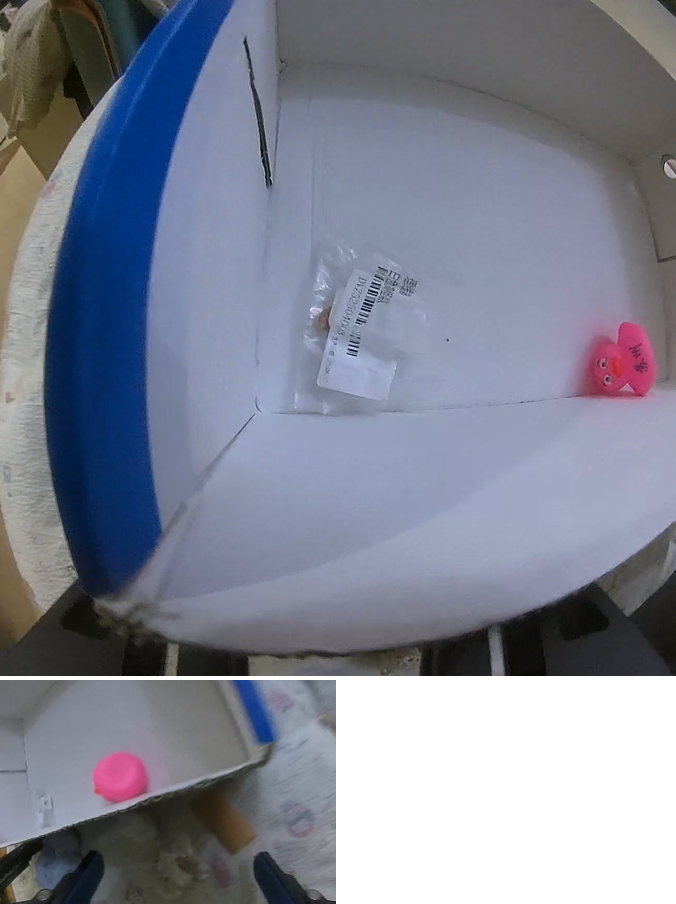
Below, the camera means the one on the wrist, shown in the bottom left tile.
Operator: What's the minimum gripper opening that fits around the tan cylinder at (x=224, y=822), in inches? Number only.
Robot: 1.0
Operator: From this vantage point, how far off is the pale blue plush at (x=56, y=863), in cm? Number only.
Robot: 18.4
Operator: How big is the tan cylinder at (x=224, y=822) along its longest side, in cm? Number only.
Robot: 5.5
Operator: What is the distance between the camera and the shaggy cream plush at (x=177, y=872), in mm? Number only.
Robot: 133
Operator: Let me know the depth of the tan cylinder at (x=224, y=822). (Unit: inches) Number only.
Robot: 5.8
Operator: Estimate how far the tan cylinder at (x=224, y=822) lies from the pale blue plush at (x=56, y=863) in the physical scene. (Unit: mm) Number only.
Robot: 184
